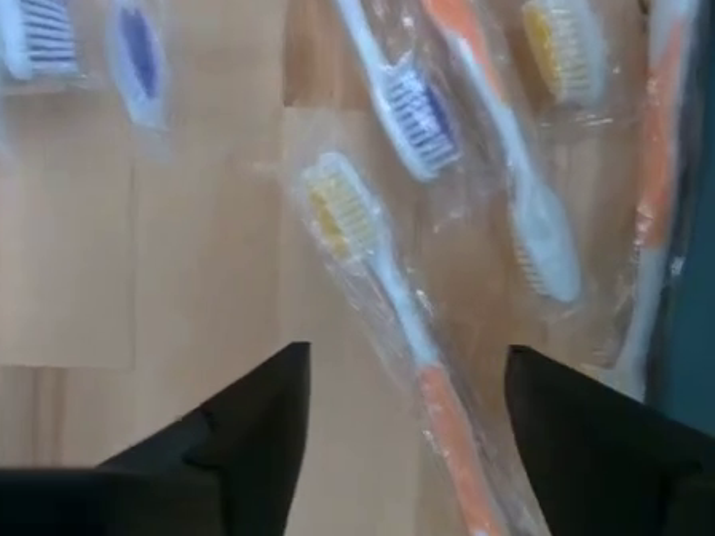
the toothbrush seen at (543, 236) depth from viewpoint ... 142 mm
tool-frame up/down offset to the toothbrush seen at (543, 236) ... up by 16 mm
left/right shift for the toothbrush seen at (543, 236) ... right by 40 mm
